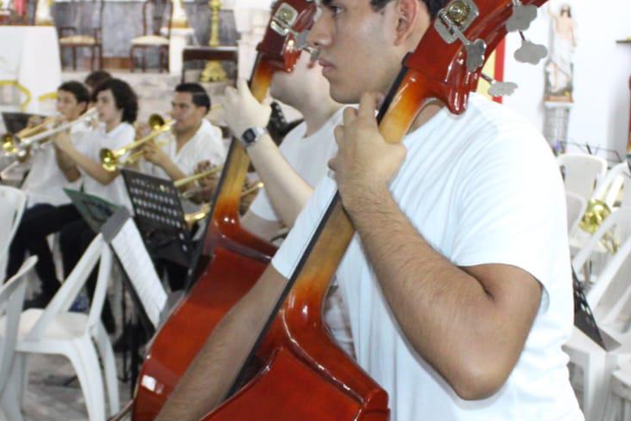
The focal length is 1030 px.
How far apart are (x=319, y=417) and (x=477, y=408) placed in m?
0.18

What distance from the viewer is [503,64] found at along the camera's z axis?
7.11 meters

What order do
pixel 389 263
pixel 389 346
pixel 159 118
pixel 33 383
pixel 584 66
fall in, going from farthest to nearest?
pixel 584 66 → pixel 159 118 → pixel 33 383 → pixel 389 346 → pixel 389 263

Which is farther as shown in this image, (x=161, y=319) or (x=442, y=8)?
(x=161, y=319)

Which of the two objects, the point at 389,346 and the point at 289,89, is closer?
the point at 389,346

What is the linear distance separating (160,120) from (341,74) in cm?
480

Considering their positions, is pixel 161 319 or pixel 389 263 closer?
pixel 389 263

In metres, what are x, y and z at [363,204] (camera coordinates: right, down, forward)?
(0.05, -0.01, 1.09)

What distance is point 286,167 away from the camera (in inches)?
83.4

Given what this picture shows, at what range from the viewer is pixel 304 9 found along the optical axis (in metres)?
1.96

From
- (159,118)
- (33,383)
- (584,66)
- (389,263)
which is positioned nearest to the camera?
(389,263)

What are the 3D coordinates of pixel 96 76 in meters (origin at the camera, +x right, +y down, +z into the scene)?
(-1.24, -0.76, 5.82)

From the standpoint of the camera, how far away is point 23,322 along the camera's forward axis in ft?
12.8

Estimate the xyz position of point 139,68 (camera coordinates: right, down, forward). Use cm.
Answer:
(-216, -174, 1264)

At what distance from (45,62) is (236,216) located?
8455mm

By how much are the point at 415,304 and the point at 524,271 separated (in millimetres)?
122

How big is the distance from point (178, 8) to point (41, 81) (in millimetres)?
2502

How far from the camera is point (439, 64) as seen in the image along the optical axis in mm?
1164

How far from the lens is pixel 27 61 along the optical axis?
32.4ft

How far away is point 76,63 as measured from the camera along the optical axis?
514 inches

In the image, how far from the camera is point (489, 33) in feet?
3.86

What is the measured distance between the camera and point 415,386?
1.21 m

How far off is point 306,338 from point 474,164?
0.27 m
